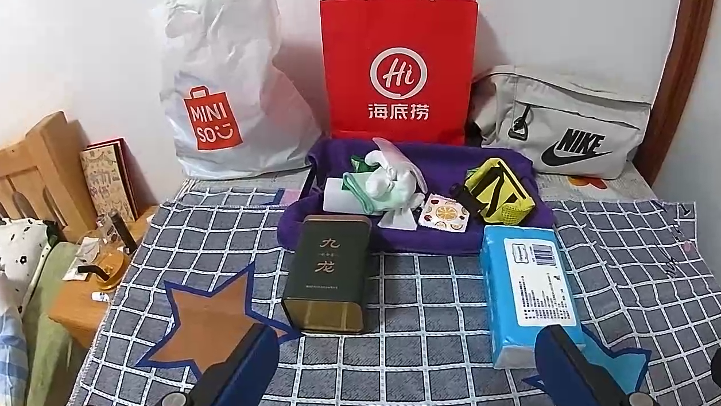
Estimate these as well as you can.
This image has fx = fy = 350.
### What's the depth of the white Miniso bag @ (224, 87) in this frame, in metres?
0.401 m.

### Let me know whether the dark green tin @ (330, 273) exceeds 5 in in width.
No.

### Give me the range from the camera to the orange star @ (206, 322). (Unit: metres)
0.350 m.

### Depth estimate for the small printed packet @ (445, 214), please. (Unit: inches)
19.0 in.

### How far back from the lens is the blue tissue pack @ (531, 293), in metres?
0.337 m.

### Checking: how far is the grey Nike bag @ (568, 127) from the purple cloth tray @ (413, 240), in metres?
0.343 m.

